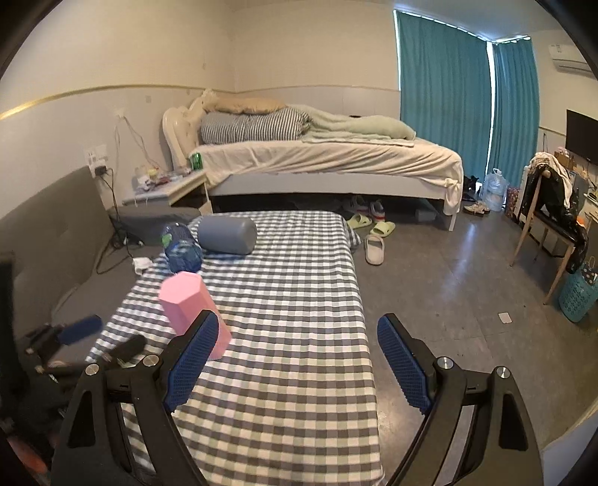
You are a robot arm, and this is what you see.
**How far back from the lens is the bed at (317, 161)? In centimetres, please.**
Approx. 139.2 cm.

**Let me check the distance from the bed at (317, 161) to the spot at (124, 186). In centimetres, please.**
Approx. 123.4 cm.

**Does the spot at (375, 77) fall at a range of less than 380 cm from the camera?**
Yep.

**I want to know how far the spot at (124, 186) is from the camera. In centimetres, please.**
Approx. 105.3 cm.

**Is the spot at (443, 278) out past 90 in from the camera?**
Nope.

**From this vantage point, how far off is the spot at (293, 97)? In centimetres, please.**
Approx. 236.8 cm.

